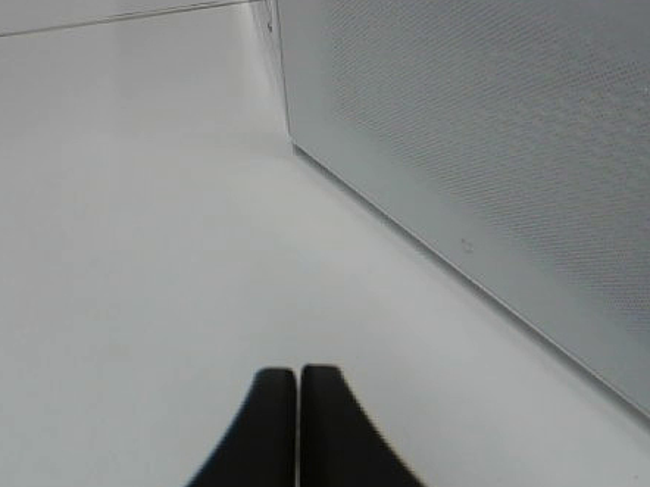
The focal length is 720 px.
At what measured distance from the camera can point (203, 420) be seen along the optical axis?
38.7 centimetres

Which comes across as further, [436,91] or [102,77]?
[102,77]

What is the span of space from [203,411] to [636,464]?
0.218 metres

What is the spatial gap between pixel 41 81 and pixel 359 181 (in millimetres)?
308

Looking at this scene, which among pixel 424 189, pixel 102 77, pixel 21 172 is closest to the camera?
pixel 424 189

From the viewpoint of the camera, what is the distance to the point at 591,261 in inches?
13.51

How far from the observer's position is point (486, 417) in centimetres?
38.2

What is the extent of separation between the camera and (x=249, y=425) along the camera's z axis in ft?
0.312

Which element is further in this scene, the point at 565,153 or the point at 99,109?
the point at 99,109

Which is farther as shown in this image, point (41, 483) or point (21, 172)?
point (21, 172)

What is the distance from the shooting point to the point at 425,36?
1.169 ft

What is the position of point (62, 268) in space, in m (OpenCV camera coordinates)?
(-0.169, 0.016, 0.463)

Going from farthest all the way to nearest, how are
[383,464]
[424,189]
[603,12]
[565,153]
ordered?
[424,189]
[565,153]
[603,12]
[383,464]

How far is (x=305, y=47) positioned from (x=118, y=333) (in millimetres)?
209

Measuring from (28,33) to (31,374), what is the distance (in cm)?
39.0

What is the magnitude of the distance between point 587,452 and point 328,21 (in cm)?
27.1

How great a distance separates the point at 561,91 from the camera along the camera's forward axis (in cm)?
30.6

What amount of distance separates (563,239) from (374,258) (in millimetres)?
135

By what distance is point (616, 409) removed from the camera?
38.3 centimetres

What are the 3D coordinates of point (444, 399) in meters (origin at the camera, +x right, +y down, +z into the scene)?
(0.063, 0.082, 0.389)

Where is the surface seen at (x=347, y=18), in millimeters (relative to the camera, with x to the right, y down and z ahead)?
(13, -127, 409)

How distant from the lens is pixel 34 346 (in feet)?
1.388

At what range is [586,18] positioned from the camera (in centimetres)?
28.0
